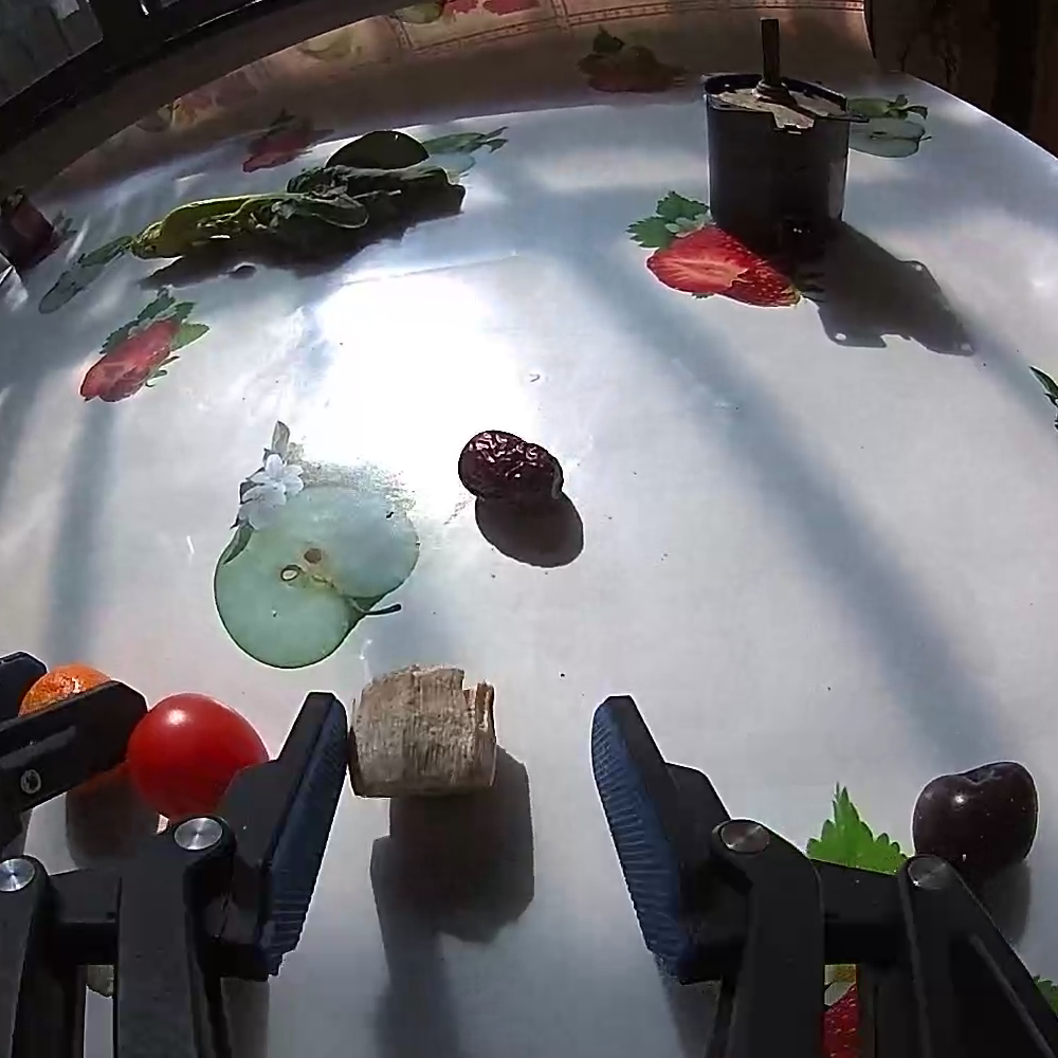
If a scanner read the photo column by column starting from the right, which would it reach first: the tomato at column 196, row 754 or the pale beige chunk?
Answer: the pale beige chunk
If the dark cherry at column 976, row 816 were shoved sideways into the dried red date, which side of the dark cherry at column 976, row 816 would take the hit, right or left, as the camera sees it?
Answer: left
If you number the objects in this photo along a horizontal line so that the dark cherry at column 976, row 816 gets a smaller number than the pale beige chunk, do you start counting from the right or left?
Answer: right
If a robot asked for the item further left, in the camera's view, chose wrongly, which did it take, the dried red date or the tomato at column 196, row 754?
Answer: the dried red date
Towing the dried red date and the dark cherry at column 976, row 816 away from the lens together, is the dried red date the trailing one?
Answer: no
